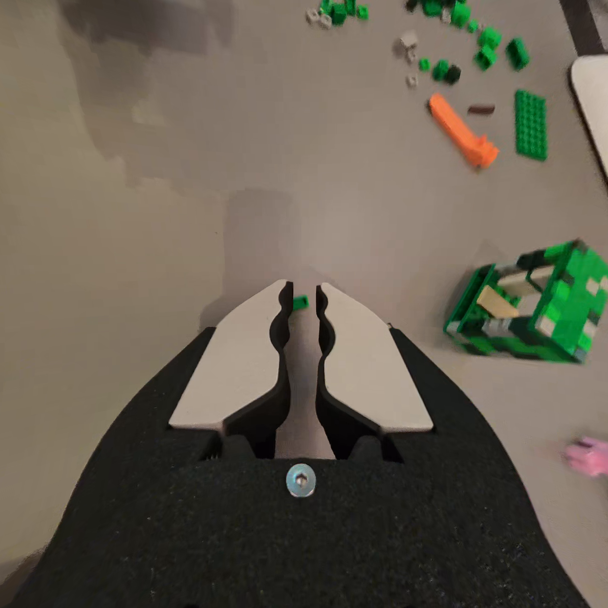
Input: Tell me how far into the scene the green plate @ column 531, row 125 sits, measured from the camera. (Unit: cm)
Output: about 23.4 centimetres
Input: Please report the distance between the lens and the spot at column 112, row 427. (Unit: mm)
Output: about 62 millimetres
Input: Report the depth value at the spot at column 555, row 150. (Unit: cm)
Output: about 24.6 centimetres
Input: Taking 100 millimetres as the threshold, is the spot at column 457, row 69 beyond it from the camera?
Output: yep
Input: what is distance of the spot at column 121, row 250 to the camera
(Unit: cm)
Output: about 14.6 centimetres
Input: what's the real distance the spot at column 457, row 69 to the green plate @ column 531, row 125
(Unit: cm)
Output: about 8.8 centimetres
